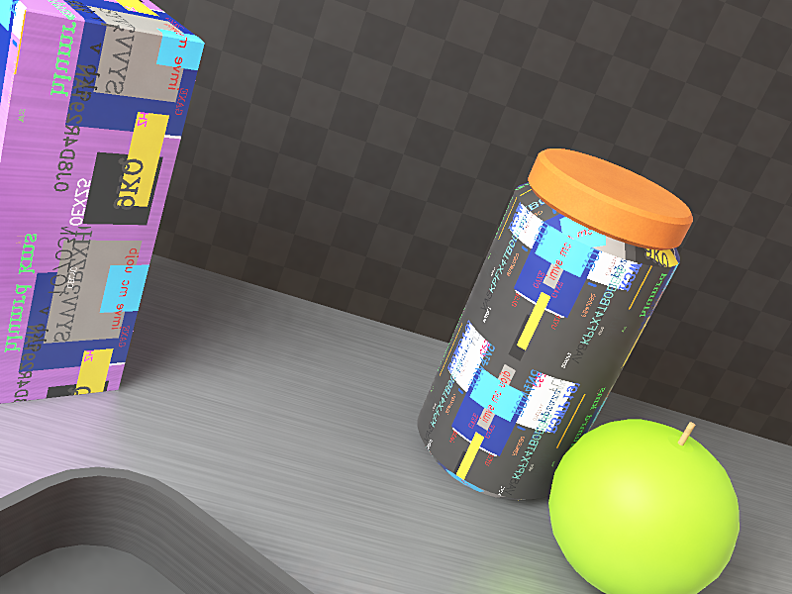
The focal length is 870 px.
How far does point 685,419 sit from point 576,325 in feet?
0.748

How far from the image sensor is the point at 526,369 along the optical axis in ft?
1.209

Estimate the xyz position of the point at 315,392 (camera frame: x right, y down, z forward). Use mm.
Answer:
(-40, 47, 428)

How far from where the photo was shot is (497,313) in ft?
1.220

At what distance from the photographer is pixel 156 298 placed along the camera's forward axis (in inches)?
17.93

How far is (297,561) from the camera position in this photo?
0.323m

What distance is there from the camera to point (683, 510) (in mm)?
331

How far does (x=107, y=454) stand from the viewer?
1.110 ft

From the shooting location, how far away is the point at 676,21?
1.665 feet

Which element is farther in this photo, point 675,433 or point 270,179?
point 270,179

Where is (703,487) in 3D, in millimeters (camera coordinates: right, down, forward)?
(120, 74, 338)

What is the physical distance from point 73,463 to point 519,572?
18.4cm

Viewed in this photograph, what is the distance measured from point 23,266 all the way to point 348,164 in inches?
10.20

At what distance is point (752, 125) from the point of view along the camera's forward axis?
1.757 ft

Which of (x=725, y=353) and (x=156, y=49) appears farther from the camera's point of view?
(x=725, y=353)

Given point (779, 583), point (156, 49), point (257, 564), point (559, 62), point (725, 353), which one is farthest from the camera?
point (725, 353)

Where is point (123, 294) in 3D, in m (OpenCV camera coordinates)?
(-0.110, -0.001, 0.350)

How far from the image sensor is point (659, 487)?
1.095 ft

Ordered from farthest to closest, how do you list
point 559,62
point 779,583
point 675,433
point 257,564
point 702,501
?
1. point 559,62
2. point 779,583
3. point 675,433
4. point 702,501
5. point 257,564

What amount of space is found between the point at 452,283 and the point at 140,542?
1.068ft

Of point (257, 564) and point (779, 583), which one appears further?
point (779, 583)

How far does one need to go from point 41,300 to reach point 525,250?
191 millimetres

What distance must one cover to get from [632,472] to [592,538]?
0.030 meters
